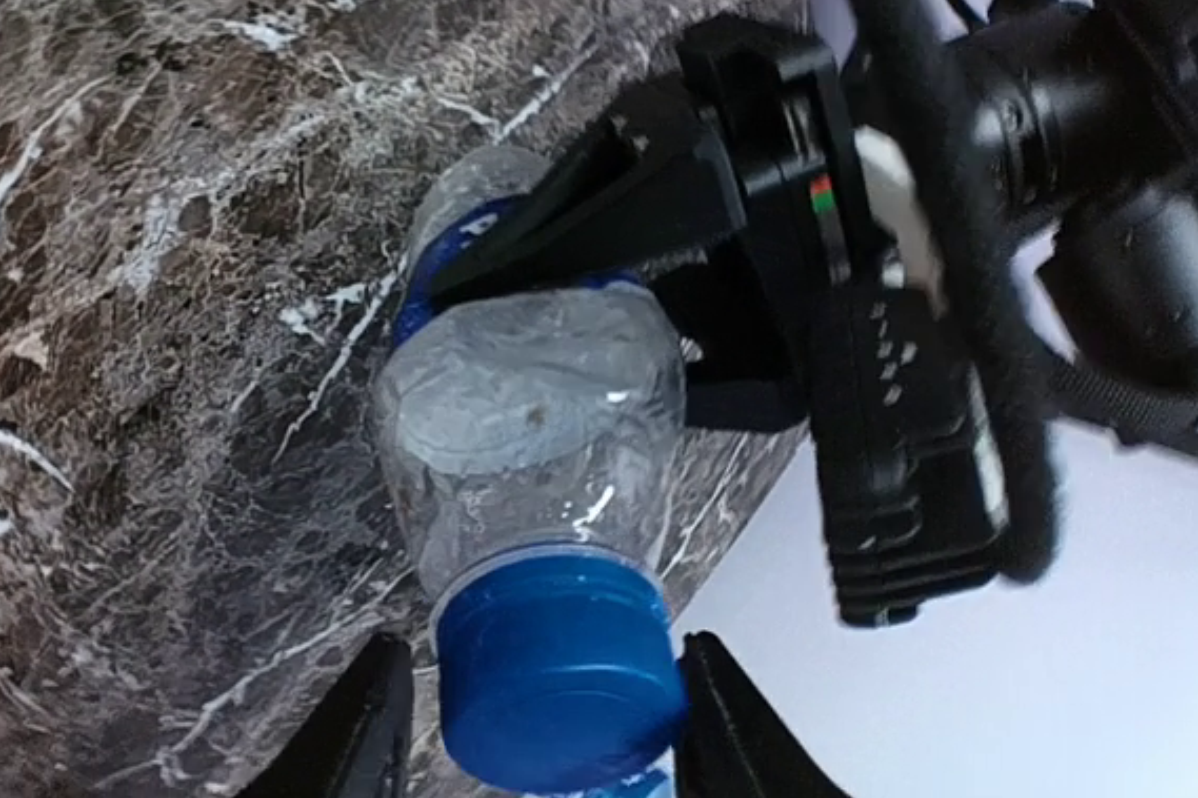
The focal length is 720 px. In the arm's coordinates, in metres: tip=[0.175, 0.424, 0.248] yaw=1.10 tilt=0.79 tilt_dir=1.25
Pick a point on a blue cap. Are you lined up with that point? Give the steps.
Blue cap: at (565, 700)
Where the gripper would land if lowered vertically: (126, 294)
Offset right in the picture ≈ -0.011 m, after correcting for the viewing angle (in raw pixels, the point is right of the landing spot)
Offset up in the picture ≈ 0.016 m, after correcting for the viewing angle (in raw pixels, the point is below the landing spot)
Picture right, in the arm's axes = (cos(yaw), sin(yaw)) = (cos(1.10), sin(1.10)) = (0.454, 0.891)
Picture up, in the arm's axes = (-sin(yaw), cos(yaw)) = (-0.891, 0.454)
Move = offset right × picture right + offset up × picture up = -0.011 × (0.454, 0.891) + 0.016 × (-0.891, 0.454) = (-0.019, -0.003) m
Goal = tip + move = (0.175, 0.424) + (-0.019, -0.003) = (0.156, 0.421) m
Distance to move = √((-0.019)² + (-0.003)²) = 0.019 m
Lined up (within 0.02 m)? 0.019 < 0.02, so yes
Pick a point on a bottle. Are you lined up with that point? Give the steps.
Bottle: at (531, 405)
Where the gripper would land if lowered vertically: (126, 294)
Offset right in the picture ≈ 0.023 m
Offset up in the picture ≈ 0.025 m, after correcting for the viewing angle (in raw pixels, the point is below the landing spot)
Picture right, in the arm's axes = (cos(yaw), sin(yaw)) = (cos(1.10), sin(1.10)) = (0.454, 0.891)
Picture up, in the arm's axes = (-sin(yaw), cos(yaw)) = (-0.891, 0.454)
Move = offset right × picture right + offset up × picture up = 0.023 × (0.454, 0.891) + 0.025 × (-0.891, 0.454) = (-0.012, 0.032) m
Goal = tip + move = (0.175, 0.424) + (-0.012, 0.032) = (0.163, 0.456) m
Distance to move = √((-0.012)² + 0.032²) = 0.034 m
Lined up (within 0.02 m)? 0.034 ≥ 0.02, so no
